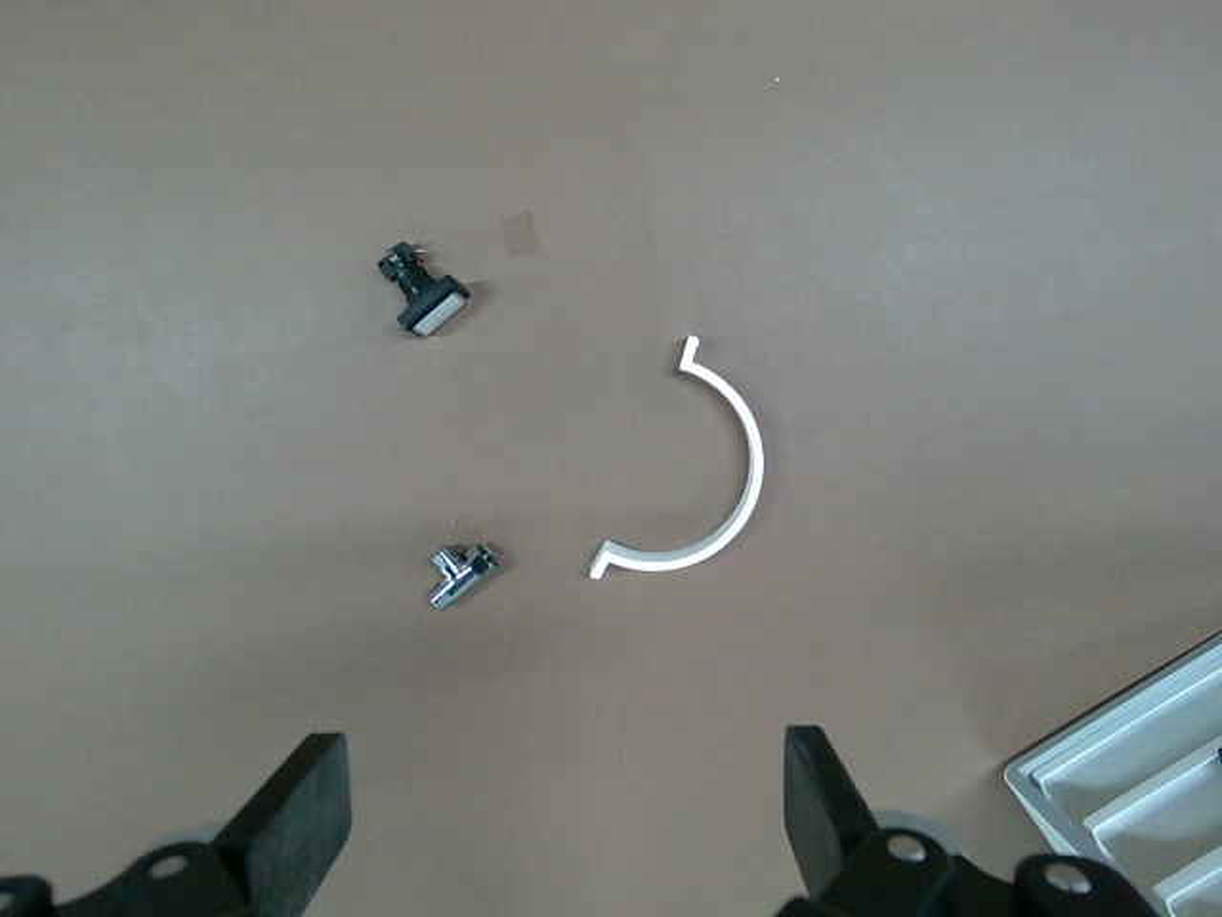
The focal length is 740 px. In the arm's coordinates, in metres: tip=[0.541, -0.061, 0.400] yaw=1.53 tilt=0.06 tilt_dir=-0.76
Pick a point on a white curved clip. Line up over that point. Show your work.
White curved clip: pixel (613, 553)
Going straight down, the gripper lands at: (625, 477)
Gap right in the image ≈ -0.009 m
Gap up in the image ≈ -0.054 m
Image right, in the arm's axes = (cos(yaw), sin(yaw)) = (cos(1.53), sin(1.53)) = (0.041, 0.999)
Image up, in the arm's axes = (-sin(yaw), cos(yaw)) = (-0.999, 0.041)
Move = gap right × image right + gap up × image up = -0.009 × (0.041, 0.999) + (-0.054) × (-0.999, 0.041) = (0.054, -0.011) m
New position = tip + move = (0.541, -0.061) + (0.054, -0.011) = (0.595, -0.072) m
Distance to move = √(0.054² + (-0.011)²) = 0.055 m
Already lined up (within 0.02 m)? 0.055 ≥ 0.02, so no
